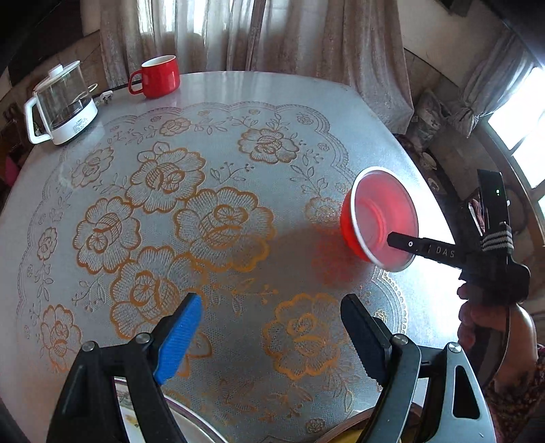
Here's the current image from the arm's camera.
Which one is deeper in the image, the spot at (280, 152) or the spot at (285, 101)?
the spot at (285, 101)
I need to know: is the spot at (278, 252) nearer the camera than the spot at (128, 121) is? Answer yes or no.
yes
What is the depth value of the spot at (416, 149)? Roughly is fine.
177 cm
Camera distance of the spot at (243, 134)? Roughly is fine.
30 cm
